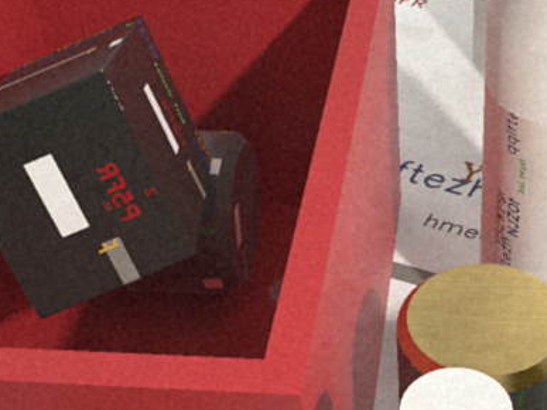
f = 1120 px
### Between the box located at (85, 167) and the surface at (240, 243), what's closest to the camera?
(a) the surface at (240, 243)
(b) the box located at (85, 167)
b

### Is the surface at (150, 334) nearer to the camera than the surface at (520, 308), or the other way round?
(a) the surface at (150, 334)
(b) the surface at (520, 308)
b

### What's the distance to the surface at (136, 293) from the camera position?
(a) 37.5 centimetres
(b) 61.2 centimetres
b

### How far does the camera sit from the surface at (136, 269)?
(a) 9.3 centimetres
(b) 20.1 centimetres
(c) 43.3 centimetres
c

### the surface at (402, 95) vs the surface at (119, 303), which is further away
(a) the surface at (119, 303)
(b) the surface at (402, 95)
b

